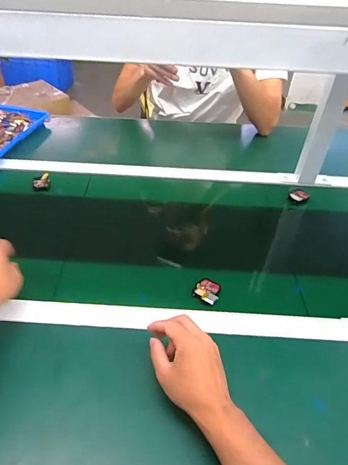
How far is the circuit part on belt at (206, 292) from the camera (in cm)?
62.4
